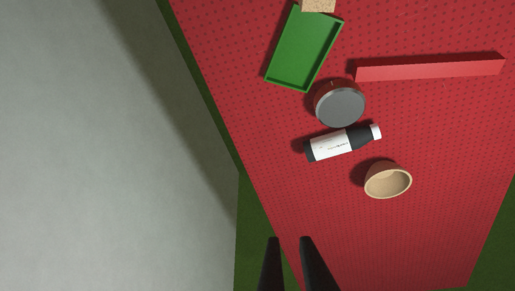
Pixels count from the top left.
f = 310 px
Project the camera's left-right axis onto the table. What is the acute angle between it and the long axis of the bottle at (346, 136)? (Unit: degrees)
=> 23
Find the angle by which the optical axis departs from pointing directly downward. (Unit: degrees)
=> 43
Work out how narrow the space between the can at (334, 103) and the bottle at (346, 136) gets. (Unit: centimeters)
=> 2.0
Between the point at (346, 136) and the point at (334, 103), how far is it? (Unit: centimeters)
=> 8.2
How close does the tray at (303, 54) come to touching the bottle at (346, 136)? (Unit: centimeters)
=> 10.4
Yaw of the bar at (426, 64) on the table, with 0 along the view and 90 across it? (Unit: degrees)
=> 87
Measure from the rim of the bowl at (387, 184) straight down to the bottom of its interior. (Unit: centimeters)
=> 3.9
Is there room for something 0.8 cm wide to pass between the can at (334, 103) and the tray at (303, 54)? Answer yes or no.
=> Yes.
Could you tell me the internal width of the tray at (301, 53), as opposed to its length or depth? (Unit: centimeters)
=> 7.2
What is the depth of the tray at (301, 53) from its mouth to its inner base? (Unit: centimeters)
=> 1.1
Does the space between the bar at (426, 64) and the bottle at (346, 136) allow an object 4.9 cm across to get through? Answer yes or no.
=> Yes.
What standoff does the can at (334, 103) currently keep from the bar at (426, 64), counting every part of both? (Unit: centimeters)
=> 0.8
